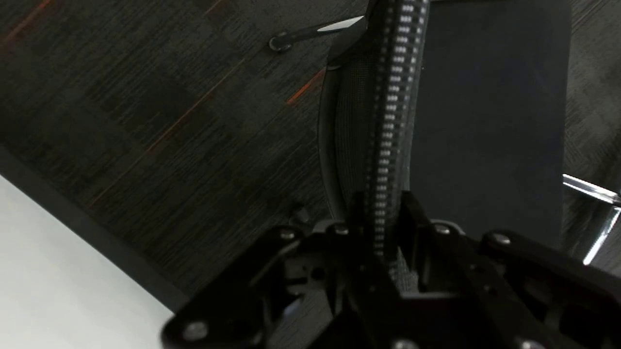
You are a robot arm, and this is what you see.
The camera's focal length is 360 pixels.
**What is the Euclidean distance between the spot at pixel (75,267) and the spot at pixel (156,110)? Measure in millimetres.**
462

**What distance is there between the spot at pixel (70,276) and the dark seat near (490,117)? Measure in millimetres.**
1011

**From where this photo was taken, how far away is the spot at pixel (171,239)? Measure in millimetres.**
1081

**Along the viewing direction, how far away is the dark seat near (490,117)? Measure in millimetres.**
637

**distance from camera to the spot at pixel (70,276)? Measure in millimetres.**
878

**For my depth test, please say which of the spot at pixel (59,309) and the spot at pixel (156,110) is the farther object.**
spot at pixel (156,110)

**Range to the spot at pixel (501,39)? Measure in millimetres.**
607

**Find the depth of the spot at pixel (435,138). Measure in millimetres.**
633

